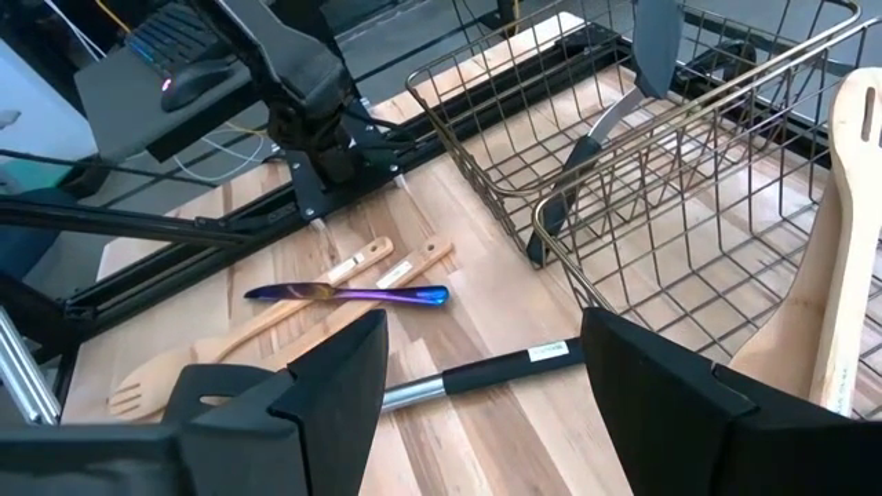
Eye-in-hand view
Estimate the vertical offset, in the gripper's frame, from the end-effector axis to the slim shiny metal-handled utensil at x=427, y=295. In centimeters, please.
Down 11.9 centimeters.
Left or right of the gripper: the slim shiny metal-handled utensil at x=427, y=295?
Left.
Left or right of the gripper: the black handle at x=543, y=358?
Right.
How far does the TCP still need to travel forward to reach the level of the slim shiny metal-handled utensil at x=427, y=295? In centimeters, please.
Around 25.1 centimeters.
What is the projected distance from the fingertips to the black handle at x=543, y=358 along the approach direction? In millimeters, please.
Around 171 millimeters.
